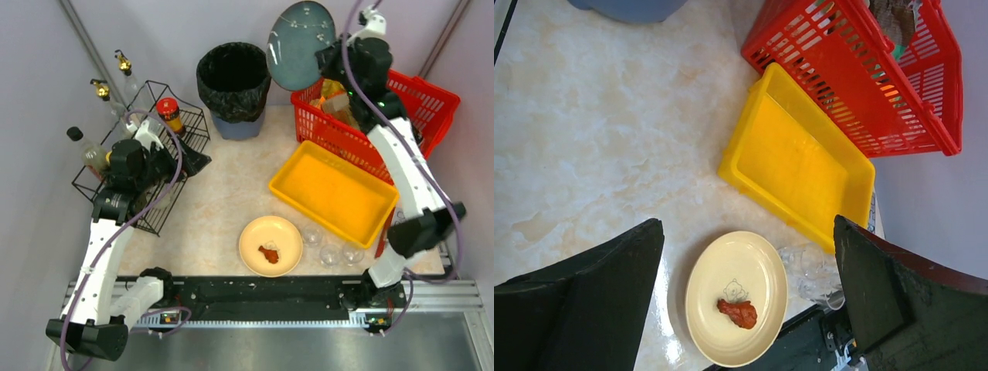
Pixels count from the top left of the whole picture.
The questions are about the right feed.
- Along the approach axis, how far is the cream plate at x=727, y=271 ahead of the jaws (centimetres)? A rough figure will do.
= 12
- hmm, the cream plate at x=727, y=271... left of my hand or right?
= left
